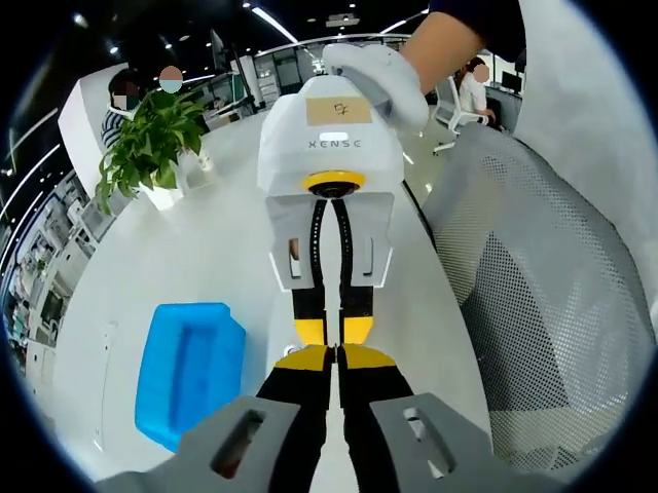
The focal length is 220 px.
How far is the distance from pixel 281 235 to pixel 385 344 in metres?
0.145

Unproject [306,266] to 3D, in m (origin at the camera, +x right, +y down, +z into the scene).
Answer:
(-0.017, 0.013, 0.142)

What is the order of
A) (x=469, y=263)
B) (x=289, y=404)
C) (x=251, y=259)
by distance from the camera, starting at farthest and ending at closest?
(x=251, y=259)
(x=469, y=263)
(x=289, y=404)

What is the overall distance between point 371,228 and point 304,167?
0.242ft

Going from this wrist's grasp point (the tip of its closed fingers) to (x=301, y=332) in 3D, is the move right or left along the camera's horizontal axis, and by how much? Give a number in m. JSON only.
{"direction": "left", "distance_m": 0.025}

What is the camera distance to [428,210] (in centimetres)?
30.0

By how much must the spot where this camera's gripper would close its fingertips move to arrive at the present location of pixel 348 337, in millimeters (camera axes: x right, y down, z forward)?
(7, 6, 30)

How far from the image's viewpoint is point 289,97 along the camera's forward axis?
8.0cm

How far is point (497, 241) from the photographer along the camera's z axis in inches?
7.44

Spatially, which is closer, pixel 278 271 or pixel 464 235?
pixel 278 271

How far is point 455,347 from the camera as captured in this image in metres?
0.174

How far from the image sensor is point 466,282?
8.97 inches

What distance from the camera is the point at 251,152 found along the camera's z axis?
2.139 feet

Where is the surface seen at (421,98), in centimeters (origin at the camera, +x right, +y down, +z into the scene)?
(4.1, -6.9, 7.7)

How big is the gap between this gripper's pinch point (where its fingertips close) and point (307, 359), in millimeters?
30

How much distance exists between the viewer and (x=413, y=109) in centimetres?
7.9

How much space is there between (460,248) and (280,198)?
0.225 metres

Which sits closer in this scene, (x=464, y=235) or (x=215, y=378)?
(x=215, y=378)

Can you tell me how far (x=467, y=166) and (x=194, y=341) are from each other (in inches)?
16.12

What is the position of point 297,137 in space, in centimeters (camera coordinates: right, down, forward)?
(-1.3, -4.2, 7.3)

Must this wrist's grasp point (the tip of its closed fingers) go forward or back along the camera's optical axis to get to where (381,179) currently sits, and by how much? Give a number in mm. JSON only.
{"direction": "back", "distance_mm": 21}

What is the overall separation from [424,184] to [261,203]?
1609mm

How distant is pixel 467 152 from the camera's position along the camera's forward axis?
214mm

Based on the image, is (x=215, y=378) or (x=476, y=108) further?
(x=476, y=108)

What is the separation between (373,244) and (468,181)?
7.10 inches

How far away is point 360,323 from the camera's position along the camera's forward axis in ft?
0.471

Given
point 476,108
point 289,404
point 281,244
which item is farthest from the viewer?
point 476,108
